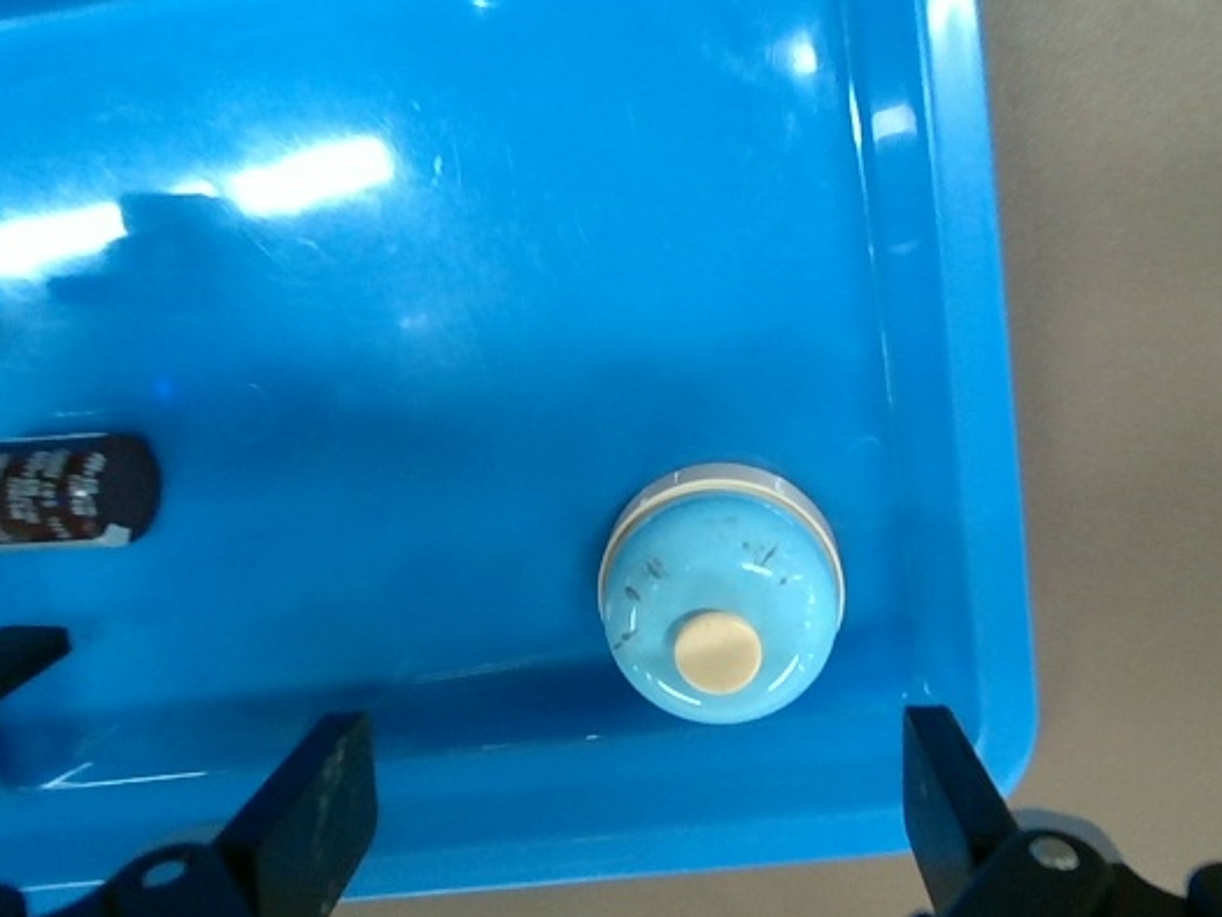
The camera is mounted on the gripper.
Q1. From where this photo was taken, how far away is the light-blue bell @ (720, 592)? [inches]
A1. 8.2 in.

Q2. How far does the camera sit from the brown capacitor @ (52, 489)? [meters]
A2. 0.217 m.

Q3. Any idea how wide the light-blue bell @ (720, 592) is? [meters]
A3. 0.061 m.

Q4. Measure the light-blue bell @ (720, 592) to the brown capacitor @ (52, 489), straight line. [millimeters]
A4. 164 mm.

